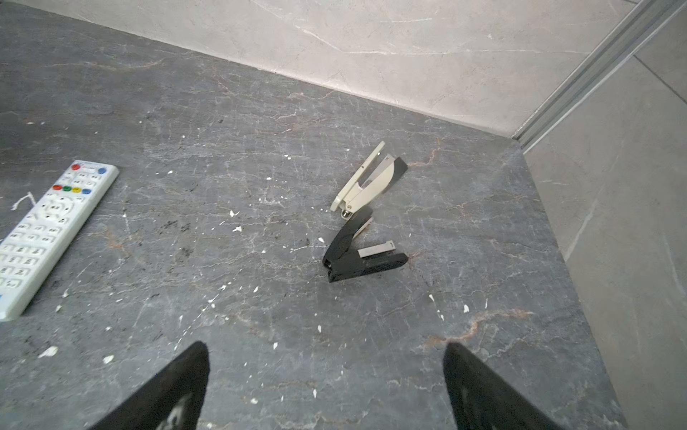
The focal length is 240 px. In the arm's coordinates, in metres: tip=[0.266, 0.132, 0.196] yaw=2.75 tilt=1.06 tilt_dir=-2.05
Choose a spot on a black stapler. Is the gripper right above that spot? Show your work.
Black stapler: at (347, 262)
Spot straight below the gripper: (298, 373)
Error right in the picture ≈ 0.049 m
Error up in the picture ≈ 0.106 m
Picture right, in the arm's axes = (cos(yaw), sin(yaw)) = (cos(2.75), sin(2.75)) = (-0.924, 0.382)
Picture up, in the arm's axes = (-sin(yaw), cos(yaw)) = (-0.382, -0.924)
Move = error right × picture right + error up × picture up = 0.049 × (-0.924, 0.382) + 0.106 × (-0.382, -0.924) = (-0.086, -0.079) m
Target = tip + move = (0.266, 0.132) + (-0.086, -0.079) = (0.180, 0.053) m
Distance to move = √((-0.086)² + (-0.079)²) = 0.117 m
Lined up (within 0.02 m)? 0.117 ≥ 0.02, so no
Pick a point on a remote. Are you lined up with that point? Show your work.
Remote: at (58, 226)
Spot straight below the gripper: (298, 373)
Error right in the picture ≈ -0.275 m
Error up in the picture ≈ 0.130 m
Picture right, in the arm's axes = (cos(yaw), sin(yaw)) = (cos(2.75), sin(2.75)) = (-0.924, 0.382)
Picture up, in the arm's axes = (-sin(yaw), cos(yaw)) = (-0.382, -0.924)
Move = error right × picture right + error up × picture up = -0.275 × (-0.924, 0.382) + 0.130 × (-0.382, -0.924) = (0.204, -0.225) m
Target = tip + move = (0.266, 0.132) + (0.204, -0.225) = (0.470, -0.093) m
Distance to move = √(0.204² + (-0.225)²) = 0.304 m
Lined up (within 0.02 m)? 0.304 ≥ 0.02, so no
